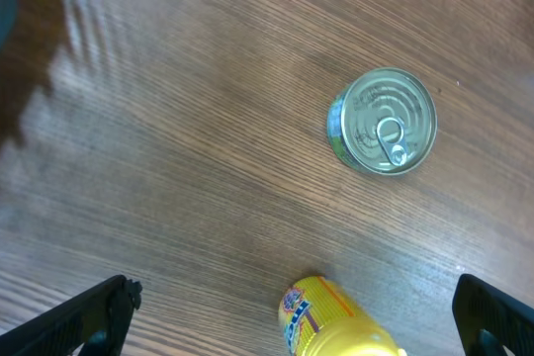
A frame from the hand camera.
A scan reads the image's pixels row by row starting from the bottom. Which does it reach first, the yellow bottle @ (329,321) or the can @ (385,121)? the yellow bottle
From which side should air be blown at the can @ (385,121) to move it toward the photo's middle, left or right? right
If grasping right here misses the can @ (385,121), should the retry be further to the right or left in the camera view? right
